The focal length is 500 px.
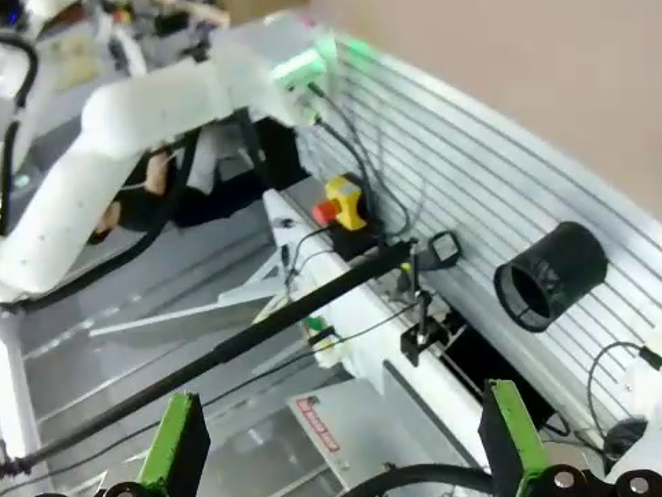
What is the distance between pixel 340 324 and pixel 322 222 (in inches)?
10.38

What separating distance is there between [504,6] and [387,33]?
0.136 meters

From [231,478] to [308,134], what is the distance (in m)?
2.111

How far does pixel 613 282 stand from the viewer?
47.8 centimetres

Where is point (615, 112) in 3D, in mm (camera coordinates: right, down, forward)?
(157, -76, 239)

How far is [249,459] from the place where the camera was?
8.306 ft

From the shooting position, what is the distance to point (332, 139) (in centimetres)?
92.0

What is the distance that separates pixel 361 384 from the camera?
1.092 metres

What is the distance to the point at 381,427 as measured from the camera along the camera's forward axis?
39.24 inches

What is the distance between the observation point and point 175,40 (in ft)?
7.604

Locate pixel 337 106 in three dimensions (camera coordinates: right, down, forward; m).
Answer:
(0.013, -0.239, 0.823)

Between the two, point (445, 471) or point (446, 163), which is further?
point (446, 163)

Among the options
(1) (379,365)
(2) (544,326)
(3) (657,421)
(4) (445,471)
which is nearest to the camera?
(3) (657,421)

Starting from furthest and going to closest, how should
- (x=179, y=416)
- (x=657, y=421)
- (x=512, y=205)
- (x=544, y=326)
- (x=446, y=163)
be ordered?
(x=446, y=163) → (x=512, y=205) → (x=544, y=326) → (x=657, y=421) → (x=179, y=416)

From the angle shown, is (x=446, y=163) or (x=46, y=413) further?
(x=46, y=413)

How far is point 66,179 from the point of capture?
2.232ft

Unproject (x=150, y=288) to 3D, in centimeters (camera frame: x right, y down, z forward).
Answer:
(-126.7, 27.4, 335.9)

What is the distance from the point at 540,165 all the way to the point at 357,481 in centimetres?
67.2

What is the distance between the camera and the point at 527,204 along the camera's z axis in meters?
0.552

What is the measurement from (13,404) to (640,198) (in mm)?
3100

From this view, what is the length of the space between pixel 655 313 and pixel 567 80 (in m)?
0.307

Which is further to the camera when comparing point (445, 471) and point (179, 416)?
point (445, 471)

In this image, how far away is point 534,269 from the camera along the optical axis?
46.3cm
